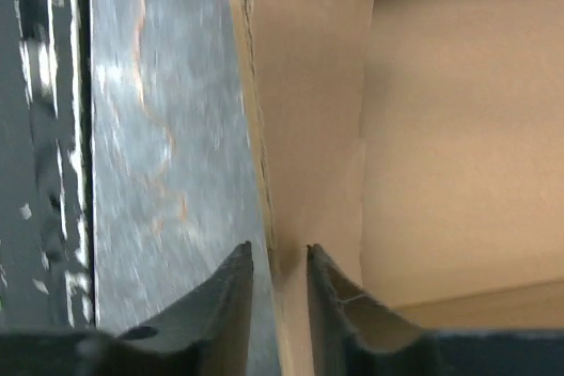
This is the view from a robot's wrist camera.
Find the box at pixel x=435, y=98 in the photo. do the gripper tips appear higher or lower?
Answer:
Lower.
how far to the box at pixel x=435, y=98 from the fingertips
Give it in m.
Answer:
~0.099 m.
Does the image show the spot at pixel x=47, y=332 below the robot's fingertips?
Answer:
Yes.
